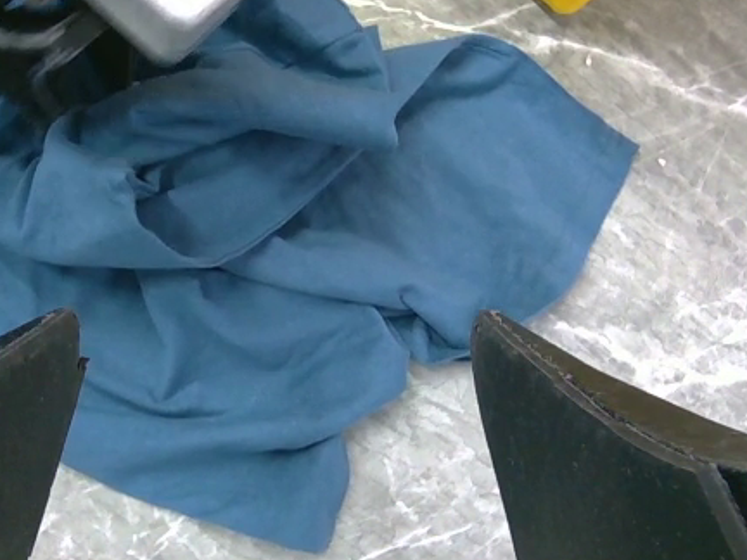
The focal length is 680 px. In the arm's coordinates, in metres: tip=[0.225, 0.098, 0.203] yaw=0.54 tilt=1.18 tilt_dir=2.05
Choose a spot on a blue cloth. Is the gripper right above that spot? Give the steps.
Blue cloth: at (268, 225)
Going straight down, the gripper lands at: (235, 393)
Offset right in the image ≈ 0.013 m
Offset up in the image ≈ 0.078 m
Image right, in the arm's axes = (cos(yaw), sin(yaw)) = (cos(0.54), sin(0.54)) = (0.858, 0.514)
Image up, in the arm's axes = (-sin(yaw), cos(yaw)) = (-0.514, 0.858)
Move = offset right × image right + offset up × image up = 0.013 × (0.858, 0.514) + 0.078 × (-0.514, 0.858) = (-0.029, 0.074) m
Target = tip + move = (0.225, 0.098) + (-0.029, 0.074) = (0.196, 0.172) m
Length of the move = √((-0.029)² + 0.074²) = 0.079 m
Lined up (within 0.02 m)? 0.079 ≥ 0.02, so no
